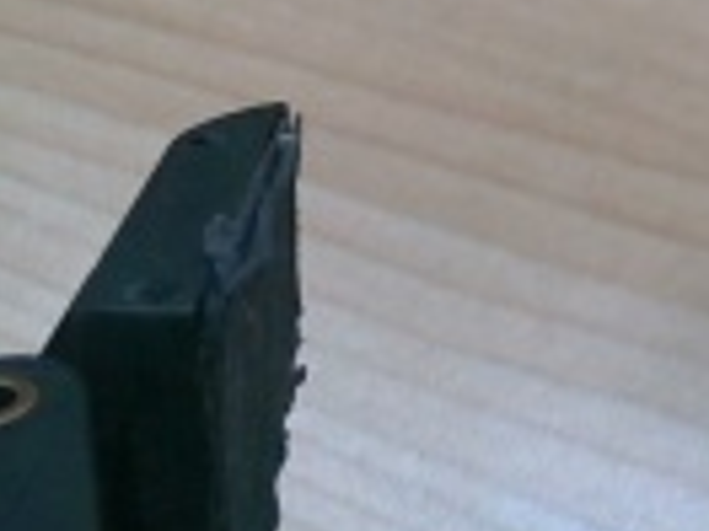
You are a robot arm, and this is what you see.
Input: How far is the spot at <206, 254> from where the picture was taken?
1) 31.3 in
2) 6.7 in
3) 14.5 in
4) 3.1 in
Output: 4)
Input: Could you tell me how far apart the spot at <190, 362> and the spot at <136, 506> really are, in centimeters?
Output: 1.1 cm.
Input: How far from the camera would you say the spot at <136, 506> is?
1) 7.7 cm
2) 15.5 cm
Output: 1)
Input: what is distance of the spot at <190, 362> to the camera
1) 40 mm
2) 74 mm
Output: 2)
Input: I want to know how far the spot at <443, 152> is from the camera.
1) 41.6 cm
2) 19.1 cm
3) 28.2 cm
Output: 2)
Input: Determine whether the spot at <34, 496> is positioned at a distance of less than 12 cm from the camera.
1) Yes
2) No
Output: 1)
